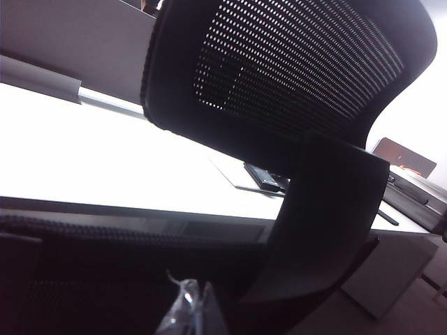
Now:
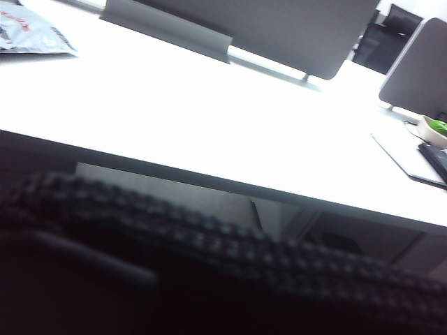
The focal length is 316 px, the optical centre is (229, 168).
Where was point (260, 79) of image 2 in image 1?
[112, 117]
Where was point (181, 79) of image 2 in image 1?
[30, 120]
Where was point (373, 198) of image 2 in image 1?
[205, 205]
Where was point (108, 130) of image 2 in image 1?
out of view
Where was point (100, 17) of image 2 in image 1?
out of view
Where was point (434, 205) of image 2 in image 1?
[251, 205]
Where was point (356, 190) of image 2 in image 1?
[192, 201]
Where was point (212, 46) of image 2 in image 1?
[61, 88]
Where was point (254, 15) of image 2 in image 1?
[100, 62]
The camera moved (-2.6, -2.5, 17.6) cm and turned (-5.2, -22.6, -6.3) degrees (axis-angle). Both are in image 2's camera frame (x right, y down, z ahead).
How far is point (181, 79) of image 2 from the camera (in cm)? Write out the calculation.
In image 1: (30, 120)
Lens distortion: small
Corrected for the turn = (30, 120) rotated by (5.2, 22.6, 6.3) degrees = (180, 86)
Shift in y = 86 − 79 = 7 px, too small to triangulate
Depth ≈ 76.8 cm
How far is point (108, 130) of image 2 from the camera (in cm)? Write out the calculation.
In image 1: out of view, so can't triangulate
Depth ≈ 48.4 cm
